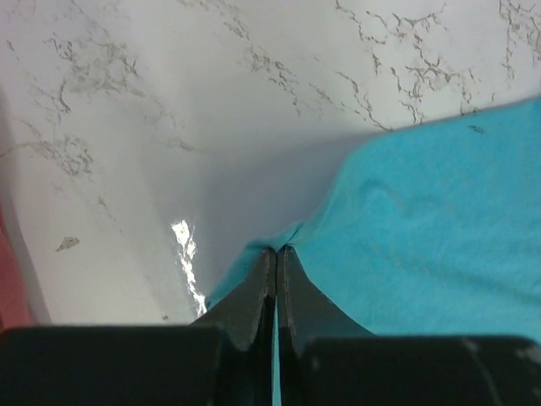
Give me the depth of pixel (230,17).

roughly 19.1 cm

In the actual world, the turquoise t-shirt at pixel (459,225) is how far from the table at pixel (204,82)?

roughly 15.2 cm

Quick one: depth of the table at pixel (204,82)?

roughly 19.5 cm

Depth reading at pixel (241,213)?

roughly 20.6 cm

